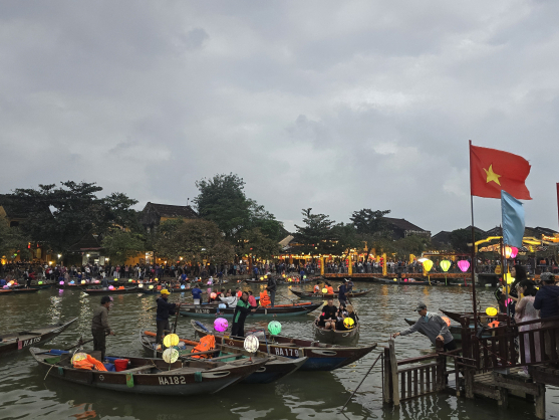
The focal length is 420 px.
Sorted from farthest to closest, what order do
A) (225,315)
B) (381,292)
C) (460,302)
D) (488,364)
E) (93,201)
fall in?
(93,201) → (381,292) → (460,302) → (225,315) → (488,364)

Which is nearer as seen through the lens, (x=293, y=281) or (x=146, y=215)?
(x=293, y=281)

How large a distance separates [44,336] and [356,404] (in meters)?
10.6

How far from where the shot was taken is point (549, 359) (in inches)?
263

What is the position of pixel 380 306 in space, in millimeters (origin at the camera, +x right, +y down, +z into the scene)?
(5923, 5671, 24376)

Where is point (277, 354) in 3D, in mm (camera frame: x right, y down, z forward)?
(-48, 3723, 10835)

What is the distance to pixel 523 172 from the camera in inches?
386

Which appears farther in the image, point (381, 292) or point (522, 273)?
point (381, 292)

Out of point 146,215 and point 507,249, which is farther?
point 146,215

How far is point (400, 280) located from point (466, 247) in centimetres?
2244

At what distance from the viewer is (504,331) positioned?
7.58 metres

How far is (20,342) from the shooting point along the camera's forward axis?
1287 centimetres

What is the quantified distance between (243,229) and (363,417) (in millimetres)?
45740

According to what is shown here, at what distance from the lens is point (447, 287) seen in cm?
3671

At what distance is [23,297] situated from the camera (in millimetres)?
30121

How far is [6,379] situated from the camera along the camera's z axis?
35.4ft

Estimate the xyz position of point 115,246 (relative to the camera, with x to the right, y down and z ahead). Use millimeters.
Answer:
(-16789, 3807, 44007)

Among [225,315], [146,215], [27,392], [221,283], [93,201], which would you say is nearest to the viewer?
[27,392]

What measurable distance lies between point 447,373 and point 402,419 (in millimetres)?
1619

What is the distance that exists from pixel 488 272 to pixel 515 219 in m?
33.8

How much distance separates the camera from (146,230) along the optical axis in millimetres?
55906

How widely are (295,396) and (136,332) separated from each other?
9.93 m

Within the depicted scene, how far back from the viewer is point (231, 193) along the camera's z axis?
55908mm
